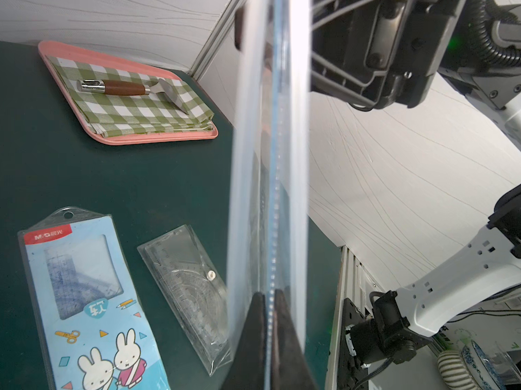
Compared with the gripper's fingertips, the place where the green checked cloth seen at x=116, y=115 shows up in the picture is higher.
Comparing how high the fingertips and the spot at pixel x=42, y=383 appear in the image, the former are higher.
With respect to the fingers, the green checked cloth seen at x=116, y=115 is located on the left.
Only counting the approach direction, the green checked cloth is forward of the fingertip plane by 343 mm.
